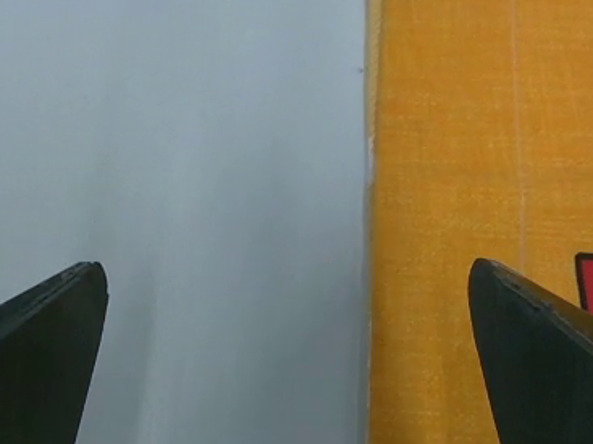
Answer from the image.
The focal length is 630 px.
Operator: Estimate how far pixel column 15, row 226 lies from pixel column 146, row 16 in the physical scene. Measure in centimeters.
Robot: Around 9.3 cm
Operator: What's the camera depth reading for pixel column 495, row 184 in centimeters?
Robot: Around 20.9 cm
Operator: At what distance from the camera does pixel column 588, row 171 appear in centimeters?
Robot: Around 21.0 cm
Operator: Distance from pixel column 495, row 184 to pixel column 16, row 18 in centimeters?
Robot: Around 19.1 cm
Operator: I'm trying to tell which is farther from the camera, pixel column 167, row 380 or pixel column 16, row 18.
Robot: Pixel column 16, row 18
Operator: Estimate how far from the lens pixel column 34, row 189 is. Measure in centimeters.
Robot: Around 21.7 cm
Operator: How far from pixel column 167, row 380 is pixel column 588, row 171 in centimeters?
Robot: Around 15.2 cm
